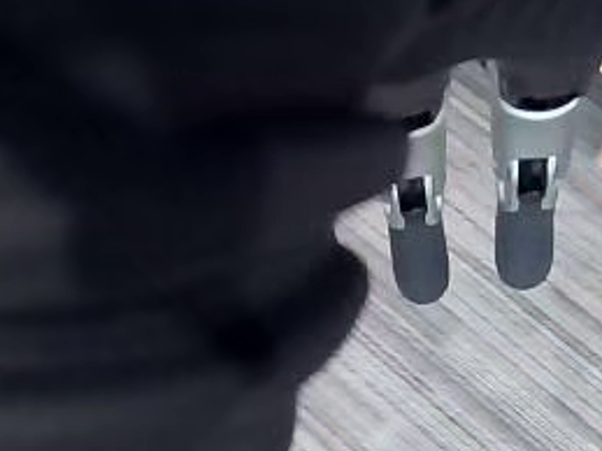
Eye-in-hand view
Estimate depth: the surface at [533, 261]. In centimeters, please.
18.1 centimeters.
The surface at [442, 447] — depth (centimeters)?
49.1 centimeters.
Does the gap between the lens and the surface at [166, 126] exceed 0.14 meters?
No.
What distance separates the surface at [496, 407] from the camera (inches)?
19.7 inches.
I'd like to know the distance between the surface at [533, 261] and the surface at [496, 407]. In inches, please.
13.8 inches.
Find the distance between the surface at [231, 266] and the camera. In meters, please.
0.074 meters.
